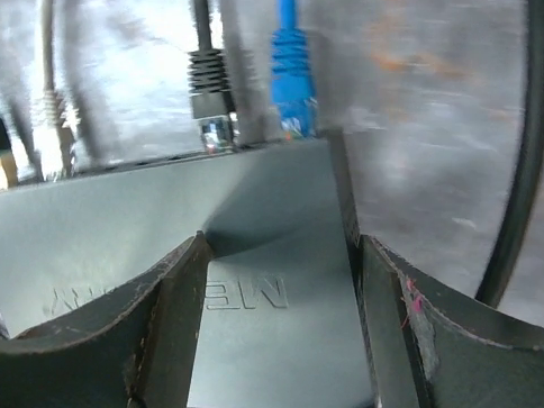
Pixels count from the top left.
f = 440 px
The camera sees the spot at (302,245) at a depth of 14.1 cm.
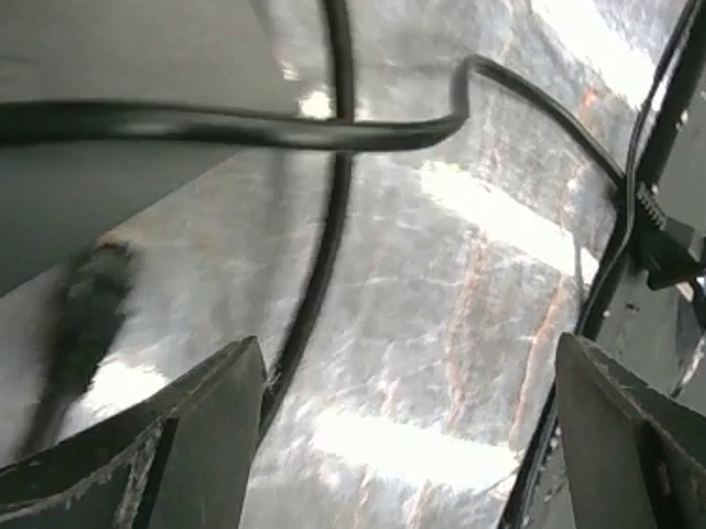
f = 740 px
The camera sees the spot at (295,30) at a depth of 19.0 cm.
